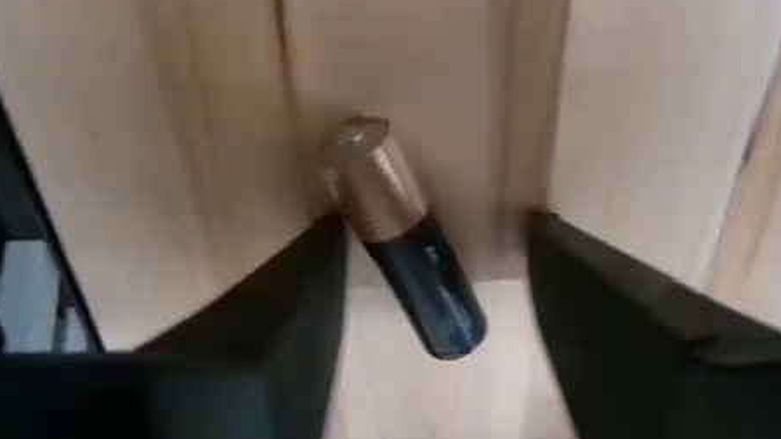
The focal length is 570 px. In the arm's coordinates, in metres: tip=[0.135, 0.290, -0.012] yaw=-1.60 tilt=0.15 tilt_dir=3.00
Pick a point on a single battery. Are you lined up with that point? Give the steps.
Single battery: at (406, 240)
Where the gripper would land: (445, 237)
Gap right in the picture ≈ -0.008 m
Gap up in the picture ≈ 0.011 m
Picture right, in the arm's axes = (cos(yaw), sin(yaw)) = (cos(-1.60), sin(-1.60)) = (-0.029, -1.000)
Picture up, in the arm's axes = (-sin(yaw), cos(yaw)) = (1.000, -0.029)
Move = gap right × picture right + gap up × picture up = -0.008 × (-0.029, -1.000) + 0.011 × (1.000, -0.029) = (0.011, 0.008) m
Goal = tip + move = (0.135, 0.290) + (0.011, 0.008) = (0.146, 0.298) m
Length of the move = √(0.011² + 0.008²) = 0.014 m
Lined up (within 0.02 m)? 0.014 < 0.02, so yes
